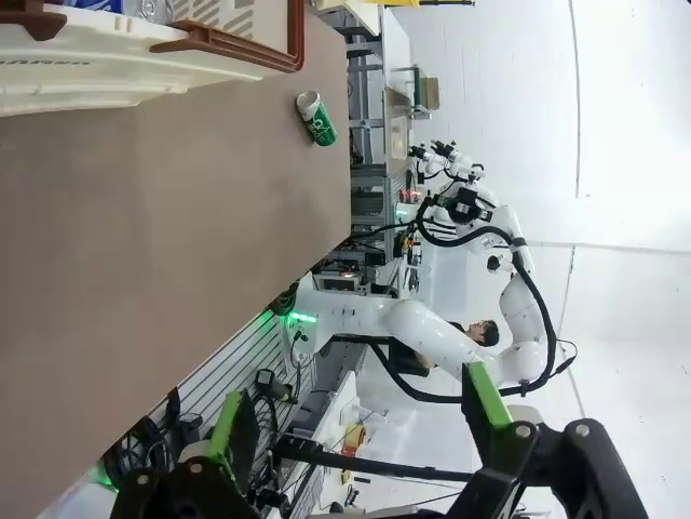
Estimate the depth separation of point (x=431, y=30) relative to point (x=9, y=255). Use m.
Answer:
3.34
Could you estimate how far point (x=577, y=185) is from the camera, in m?
Answer:
3.59
Is point (x=58, y=402) farther from the camera than point (x=564, y=267)? (yes/no)
Answer:
no
Say the depth of point (x=594, y=28). Use m.
Answer:
2.99
Check whether the distance from the camera to point (x=505, y=100) is below 5 meters. (yes/no)
Answer:
yes
In three-dimensional space, how far apart are point (x=431, y=30) and point (x=564, y=267), in m?
Answer:
2.96
